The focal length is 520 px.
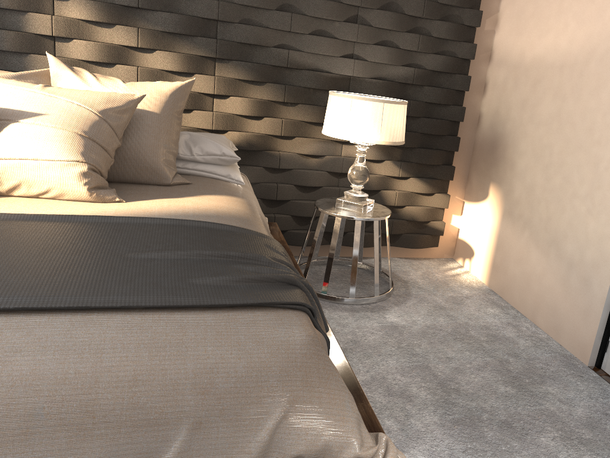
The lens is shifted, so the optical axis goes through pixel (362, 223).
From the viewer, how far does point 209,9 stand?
9.31 ft

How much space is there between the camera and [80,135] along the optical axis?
6.40ft

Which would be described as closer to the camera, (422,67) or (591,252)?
(591,252)

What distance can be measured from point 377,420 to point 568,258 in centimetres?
161

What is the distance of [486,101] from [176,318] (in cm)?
280

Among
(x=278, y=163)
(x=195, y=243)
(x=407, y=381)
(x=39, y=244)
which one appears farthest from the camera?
(x=278, y=163)

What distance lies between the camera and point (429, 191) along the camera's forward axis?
11.7 feet

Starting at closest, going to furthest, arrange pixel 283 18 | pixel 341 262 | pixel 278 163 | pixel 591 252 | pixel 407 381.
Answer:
1. pixel 407 381
2. pixel 591 252
3. pixel 283 18
4. pixel 278 163
5. pixel 341 262

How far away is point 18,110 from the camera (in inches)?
75.2

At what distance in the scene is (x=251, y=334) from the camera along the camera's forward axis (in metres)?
1.28

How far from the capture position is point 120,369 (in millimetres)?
1115

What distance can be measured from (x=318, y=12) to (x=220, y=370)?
239 centimetres

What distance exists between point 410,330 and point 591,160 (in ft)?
4.04

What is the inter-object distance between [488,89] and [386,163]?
85cm

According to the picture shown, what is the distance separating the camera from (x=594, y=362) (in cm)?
255

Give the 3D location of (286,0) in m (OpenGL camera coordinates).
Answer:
(-0.43, 1.26, -2.97)

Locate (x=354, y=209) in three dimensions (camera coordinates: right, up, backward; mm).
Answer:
(-44, 79, -2933)

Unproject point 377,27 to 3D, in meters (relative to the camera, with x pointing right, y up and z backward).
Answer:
(0.09, 1.18, -3.15)

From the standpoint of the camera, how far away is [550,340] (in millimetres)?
2759

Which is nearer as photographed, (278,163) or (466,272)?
(278,163)

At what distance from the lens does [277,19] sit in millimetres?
2963

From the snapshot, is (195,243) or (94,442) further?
(195,243)

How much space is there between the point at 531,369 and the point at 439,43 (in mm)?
2033
